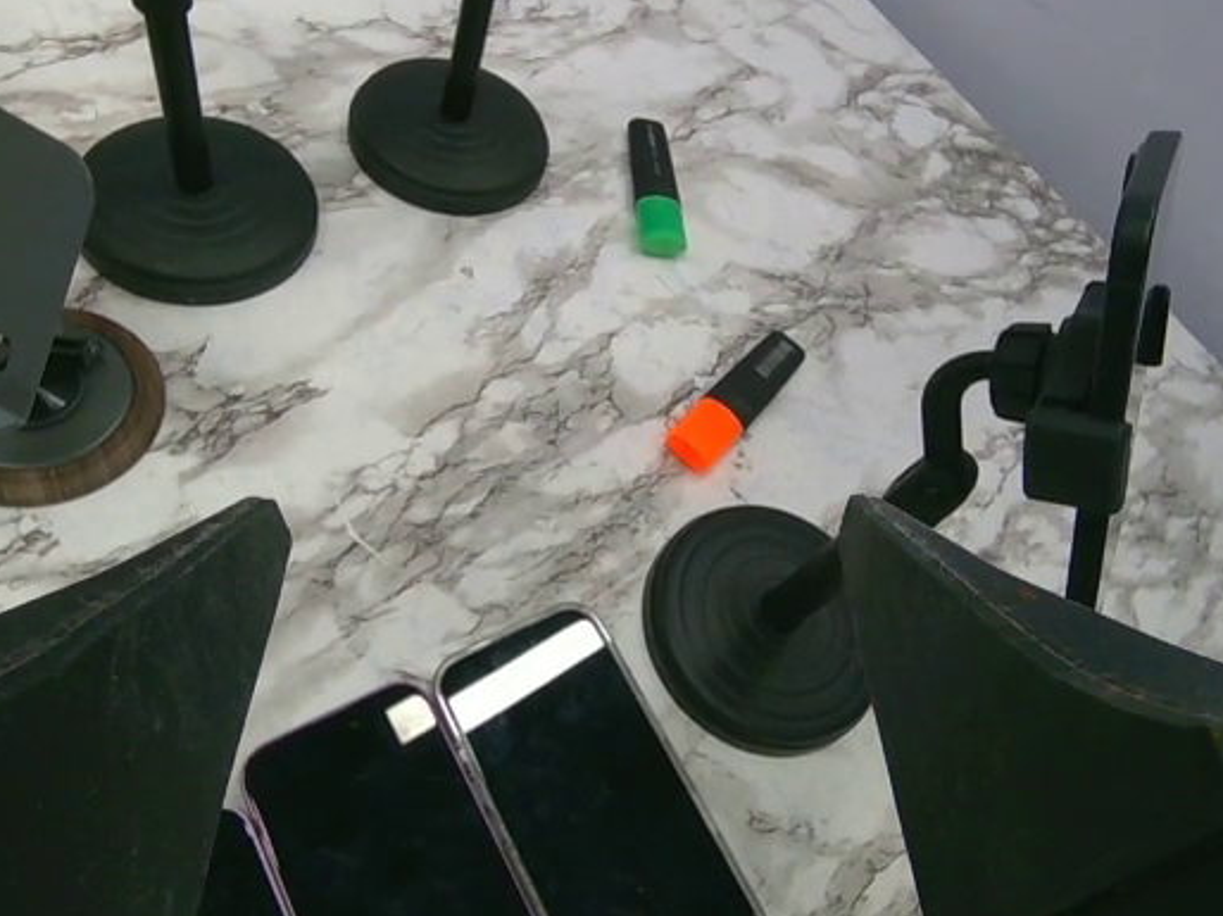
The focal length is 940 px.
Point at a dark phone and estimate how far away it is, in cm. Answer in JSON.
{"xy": [631, 876], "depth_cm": 34.0}
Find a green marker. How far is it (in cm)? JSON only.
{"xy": [657, 205], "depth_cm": 53.1}
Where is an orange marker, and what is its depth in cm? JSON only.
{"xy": [705, 436], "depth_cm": 45.2}
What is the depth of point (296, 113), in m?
0.51
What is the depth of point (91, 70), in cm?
48.7
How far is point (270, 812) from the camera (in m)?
0.32
